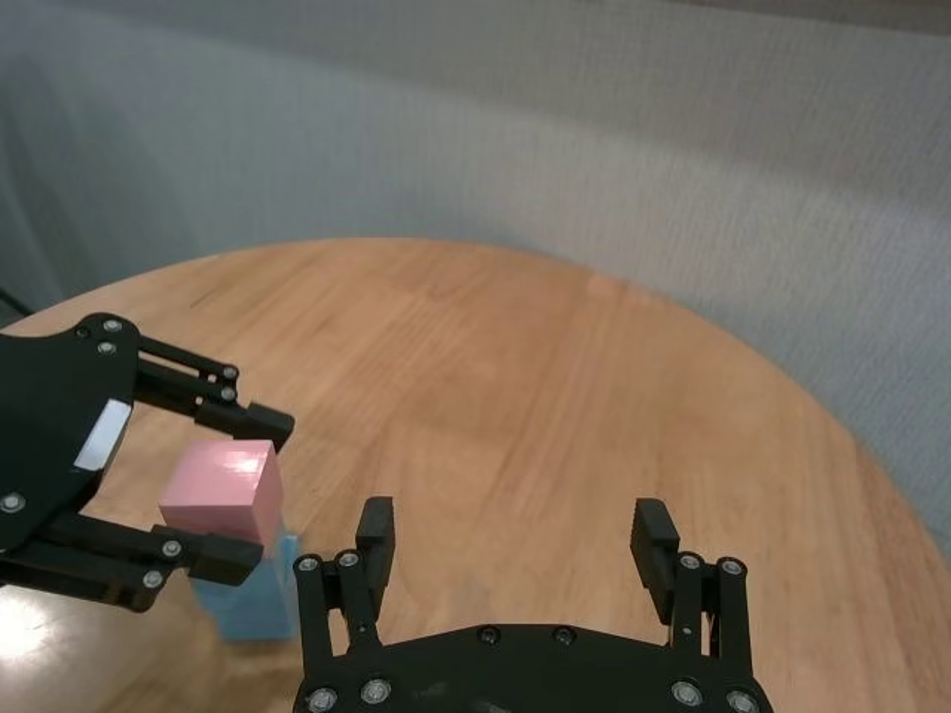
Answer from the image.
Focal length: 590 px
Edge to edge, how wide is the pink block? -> Around 0.038 m, I'd say.
